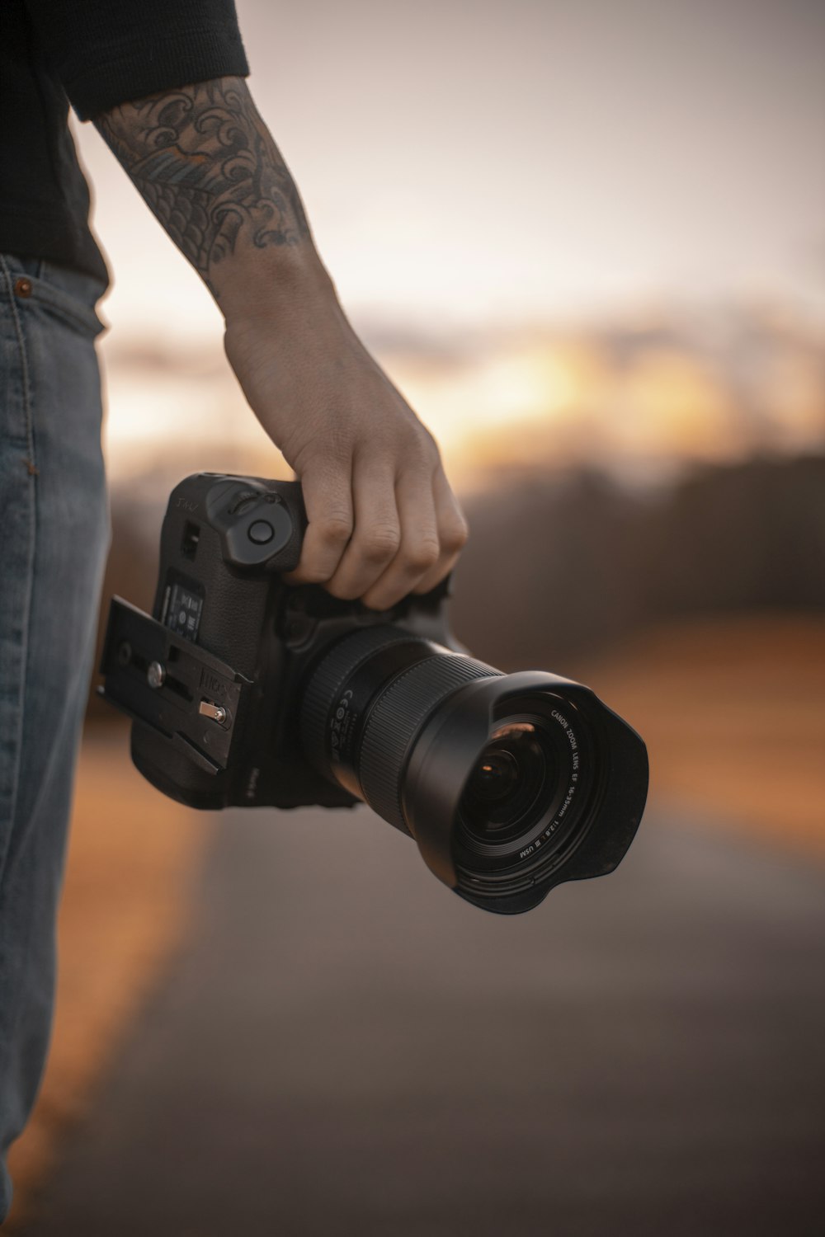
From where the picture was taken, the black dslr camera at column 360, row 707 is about 51.8 cm away.
